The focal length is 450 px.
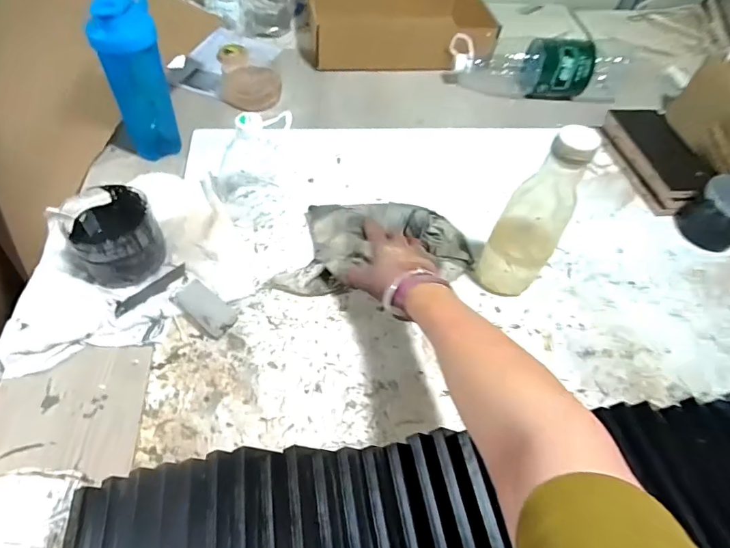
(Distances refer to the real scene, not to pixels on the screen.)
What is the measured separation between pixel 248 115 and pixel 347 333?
295 millimetres

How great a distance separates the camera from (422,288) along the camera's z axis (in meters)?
0.45

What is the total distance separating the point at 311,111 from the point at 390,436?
0.64 meters

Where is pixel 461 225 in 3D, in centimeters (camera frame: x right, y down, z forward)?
(14.7, -7.4, 70.8)

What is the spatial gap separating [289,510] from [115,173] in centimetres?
60.8

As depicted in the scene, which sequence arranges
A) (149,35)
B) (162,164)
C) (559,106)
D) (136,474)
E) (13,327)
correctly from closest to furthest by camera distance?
(136,474) < (13,327) < (149,35) < (162,164) < (559,106)

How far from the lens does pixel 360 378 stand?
521 millimetres

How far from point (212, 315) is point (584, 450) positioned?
15.66 inches

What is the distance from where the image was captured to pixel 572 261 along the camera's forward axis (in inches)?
26.75

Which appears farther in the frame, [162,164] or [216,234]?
[162,164]

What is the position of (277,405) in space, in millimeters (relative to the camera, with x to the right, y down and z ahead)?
(-97, 144, 490)

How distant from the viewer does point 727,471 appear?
445 mm

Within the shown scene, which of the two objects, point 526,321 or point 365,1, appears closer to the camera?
point 526,321

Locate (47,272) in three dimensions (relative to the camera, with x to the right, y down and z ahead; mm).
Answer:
(-409, -1, 554)

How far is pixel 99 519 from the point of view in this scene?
0.34 metres

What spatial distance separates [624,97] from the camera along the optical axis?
3.345ft

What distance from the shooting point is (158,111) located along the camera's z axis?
67.2cm

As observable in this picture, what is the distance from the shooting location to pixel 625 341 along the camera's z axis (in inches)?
23.52

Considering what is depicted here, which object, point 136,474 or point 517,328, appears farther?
point 517,328

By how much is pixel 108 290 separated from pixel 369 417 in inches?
14.27

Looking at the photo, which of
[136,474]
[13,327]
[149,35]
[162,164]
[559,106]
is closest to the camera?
[136,474]

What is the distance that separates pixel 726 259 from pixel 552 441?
64.5 centimetres

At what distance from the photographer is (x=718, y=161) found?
817 millimetres
